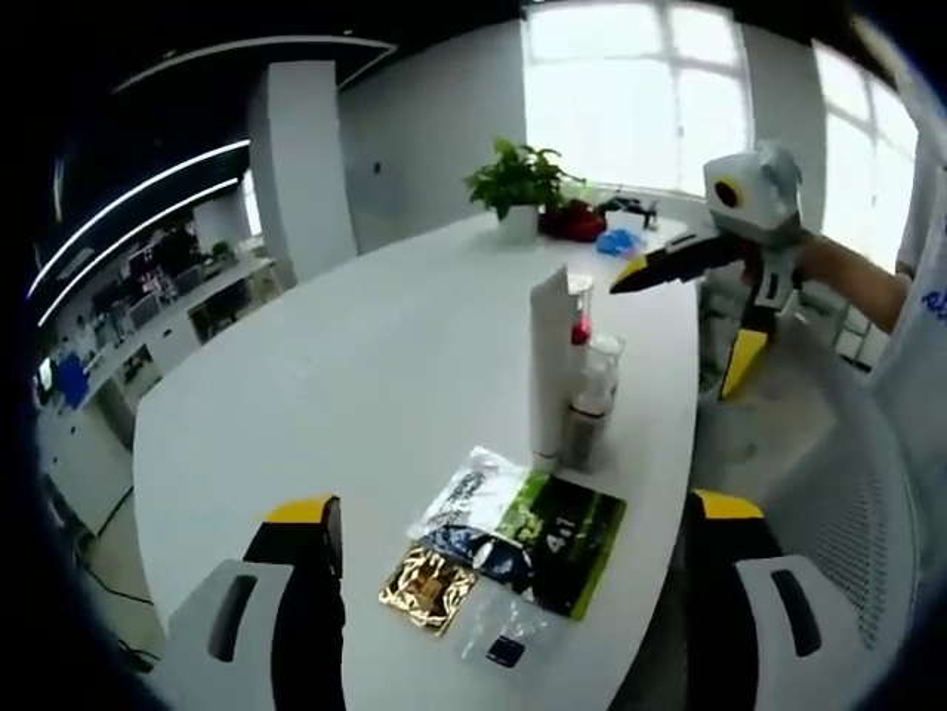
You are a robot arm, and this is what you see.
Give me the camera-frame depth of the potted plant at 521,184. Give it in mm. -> About 864 mm
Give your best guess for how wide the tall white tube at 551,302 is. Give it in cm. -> About 2.6 cm
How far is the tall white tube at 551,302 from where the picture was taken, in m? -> About 0.186 m
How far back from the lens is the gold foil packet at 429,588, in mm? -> About 195 mm
